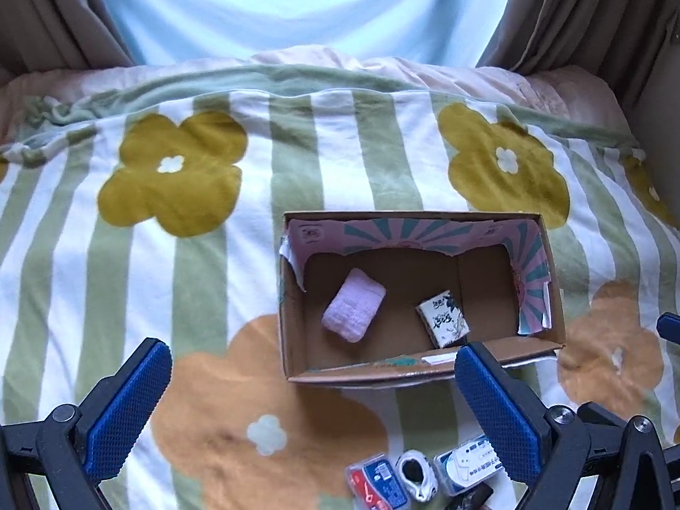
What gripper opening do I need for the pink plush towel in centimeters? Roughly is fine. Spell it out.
five centimetres
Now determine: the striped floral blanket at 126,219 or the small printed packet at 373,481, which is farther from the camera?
the striped floral blanket
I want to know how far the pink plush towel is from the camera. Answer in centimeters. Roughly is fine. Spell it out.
thirty-eight centimetres
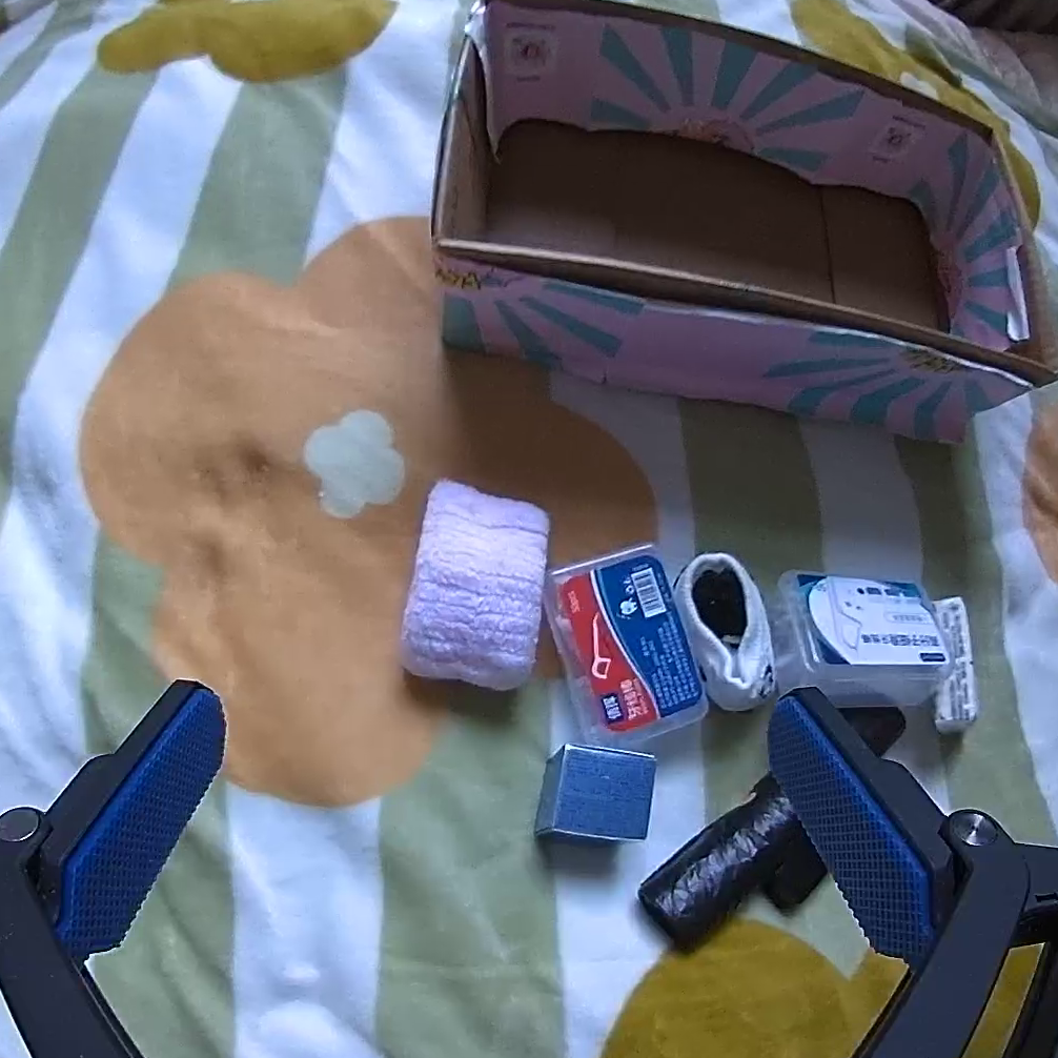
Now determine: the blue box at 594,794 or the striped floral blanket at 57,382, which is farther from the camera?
the striped floral blanket
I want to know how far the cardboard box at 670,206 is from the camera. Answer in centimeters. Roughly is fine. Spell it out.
thirty-four centimetres
